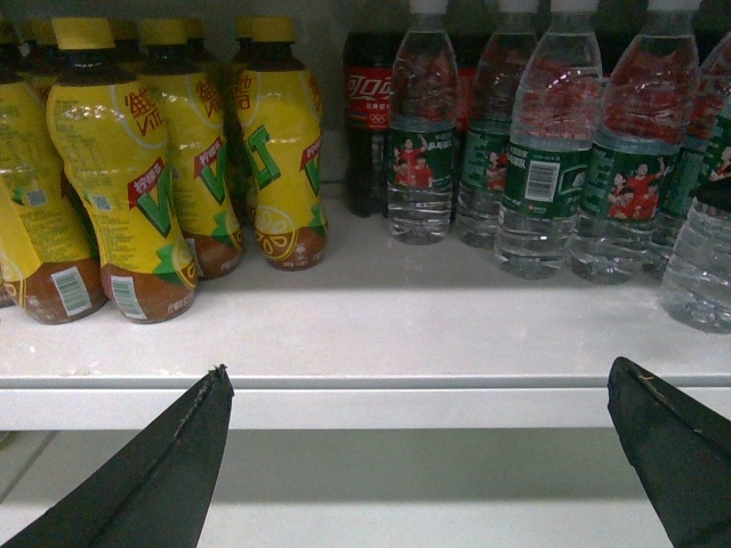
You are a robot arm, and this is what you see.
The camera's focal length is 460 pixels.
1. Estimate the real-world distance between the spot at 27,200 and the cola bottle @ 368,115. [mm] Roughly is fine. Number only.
295
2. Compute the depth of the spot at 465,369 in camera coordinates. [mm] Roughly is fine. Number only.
309
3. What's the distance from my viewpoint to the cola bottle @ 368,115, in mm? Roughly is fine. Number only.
457
